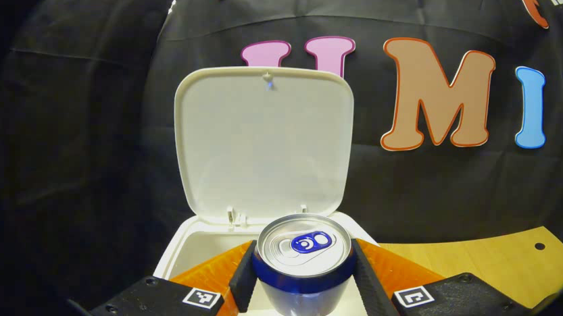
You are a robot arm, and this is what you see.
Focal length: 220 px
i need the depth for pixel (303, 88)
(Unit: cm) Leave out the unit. 20.4
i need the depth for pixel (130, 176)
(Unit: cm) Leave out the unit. 66.3
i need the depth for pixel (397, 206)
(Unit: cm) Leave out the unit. 50.4
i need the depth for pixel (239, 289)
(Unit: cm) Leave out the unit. 8.7
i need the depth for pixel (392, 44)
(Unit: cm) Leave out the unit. 35.7
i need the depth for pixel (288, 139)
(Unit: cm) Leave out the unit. 22.0
